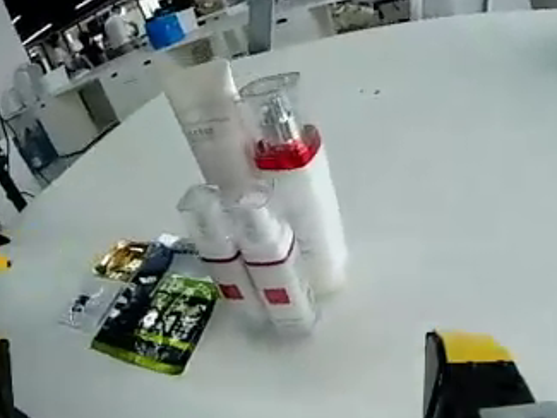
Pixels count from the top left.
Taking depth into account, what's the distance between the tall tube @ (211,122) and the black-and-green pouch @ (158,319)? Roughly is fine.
7 inches
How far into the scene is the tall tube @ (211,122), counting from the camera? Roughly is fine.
9 inches
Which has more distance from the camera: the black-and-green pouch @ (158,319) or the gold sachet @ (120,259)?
the gold sachet
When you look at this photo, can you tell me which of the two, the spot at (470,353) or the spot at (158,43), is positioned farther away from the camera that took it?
the spot at (158,43)
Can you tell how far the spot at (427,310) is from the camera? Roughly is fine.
9 inches
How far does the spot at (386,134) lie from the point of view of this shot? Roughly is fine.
18 inches
